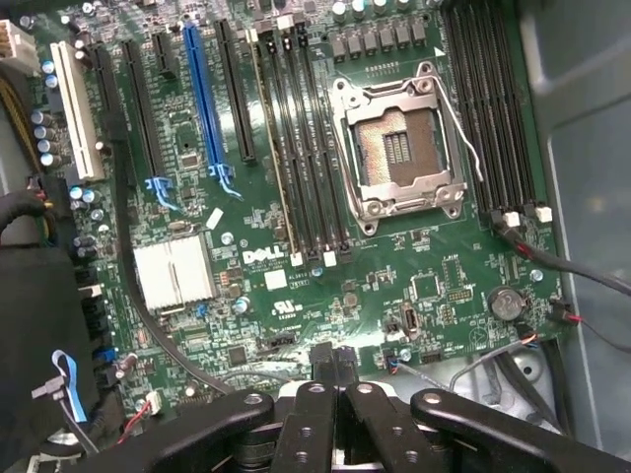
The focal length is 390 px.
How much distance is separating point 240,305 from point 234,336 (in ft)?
0.078

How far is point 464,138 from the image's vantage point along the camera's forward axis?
23.3cm

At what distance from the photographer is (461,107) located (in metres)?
0.247

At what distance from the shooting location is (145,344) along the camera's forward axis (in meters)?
0.261

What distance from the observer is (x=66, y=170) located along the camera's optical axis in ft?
0.830

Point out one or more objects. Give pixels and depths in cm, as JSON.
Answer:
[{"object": "ram", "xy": [273, 148], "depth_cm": 24.2}]

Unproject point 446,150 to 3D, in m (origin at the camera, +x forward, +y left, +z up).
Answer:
(0.246, -0.084, 0.058)

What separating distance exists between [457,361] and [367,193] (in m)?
0.130

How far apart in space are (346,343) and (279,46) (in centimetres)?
19.6

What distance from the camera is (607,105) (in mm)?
193

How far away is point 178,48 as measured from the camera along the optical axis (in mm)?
251

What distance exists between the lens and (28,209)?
20.1 centimetres

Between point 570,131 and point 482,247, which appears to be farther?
point 482,247

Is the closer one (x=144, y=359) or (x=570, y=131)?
(x=570, y=131)

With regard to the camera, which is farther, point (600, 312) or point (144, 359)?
point (144, 359)

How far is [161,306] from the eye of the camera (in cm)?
25.0

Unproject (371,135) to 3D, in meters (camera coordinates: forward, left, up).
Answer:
(0.249, -0.037, 0.068)

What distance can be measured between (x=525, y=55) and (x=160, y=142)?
0.803 feet
